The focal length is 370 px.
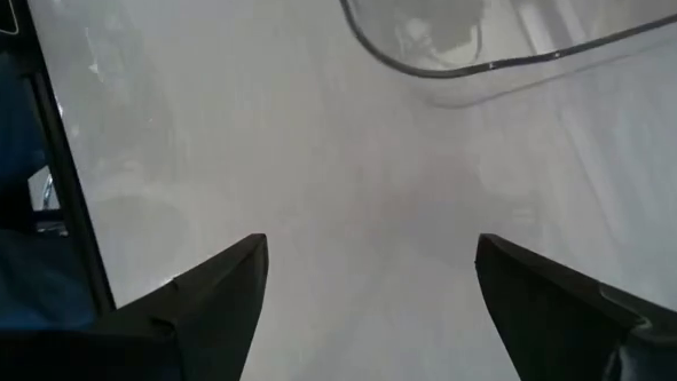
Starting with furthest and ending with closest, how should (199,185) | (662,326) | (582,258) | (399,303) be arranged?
(199,185)
(399,303)
(582,258)
(662,326)

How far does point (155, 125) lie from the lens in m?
0.273

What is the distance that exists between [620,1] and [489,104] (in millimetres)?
80

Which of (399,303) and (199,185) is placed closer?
(399,303)

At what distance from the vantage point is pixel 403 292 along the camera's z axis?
0.227m

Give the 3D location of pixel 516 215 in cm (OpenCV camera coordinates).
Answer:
(10.0, 1.4, 20.5)

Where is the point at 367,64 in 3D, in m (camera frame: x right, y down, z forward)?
(0.018, -0.077, 0.225)

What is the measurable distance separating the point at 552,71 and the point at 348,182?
13.0cm

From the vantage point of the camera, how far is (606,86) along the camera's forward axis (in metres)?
0.189

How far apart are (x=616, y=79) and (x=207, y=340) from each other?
0.224 meters

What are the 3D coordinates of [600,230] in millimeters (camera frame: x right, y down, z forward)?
(141, 21, 194)

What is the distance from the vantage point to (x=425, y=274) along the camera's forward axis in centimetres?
22.2

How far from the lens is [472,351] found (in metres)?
0.217

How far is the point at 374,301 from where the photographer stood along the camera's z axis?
23.3 centimetres

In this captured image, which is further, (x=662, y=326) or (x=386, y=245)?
(x=386, y=245)

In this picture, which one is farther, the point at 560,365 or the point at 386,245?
the point at 386,245

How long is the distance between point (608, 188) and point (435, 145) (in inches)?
3.66

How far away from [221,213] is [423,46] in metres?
0.173

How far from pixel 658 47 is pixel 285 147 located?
0.691 feet

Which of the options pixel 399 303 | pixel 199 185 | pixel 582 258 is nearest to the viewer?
pixel 582 258

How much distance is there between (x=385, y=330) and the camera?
0.232 meters

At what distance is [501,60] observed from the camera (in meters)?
0.203

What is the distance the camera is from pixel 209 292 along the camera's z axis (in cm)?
6.7
